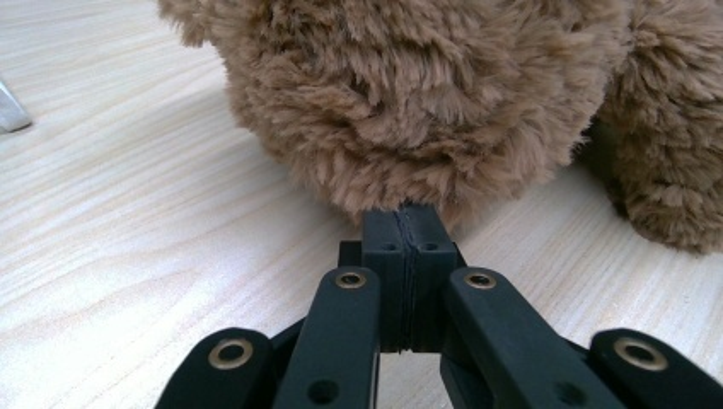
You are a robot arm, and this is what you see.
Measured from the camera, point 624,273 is 14.8 centimetres away.
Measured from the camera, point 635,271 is 14.9 centimetres away.
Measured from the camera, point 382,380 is 11.6 centimetres away.
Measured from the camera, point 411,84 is 10.3 centimetres away.
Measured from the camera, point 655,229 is 15.8 centimetres away.
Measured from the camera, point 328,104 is 10.9 centimetres away.
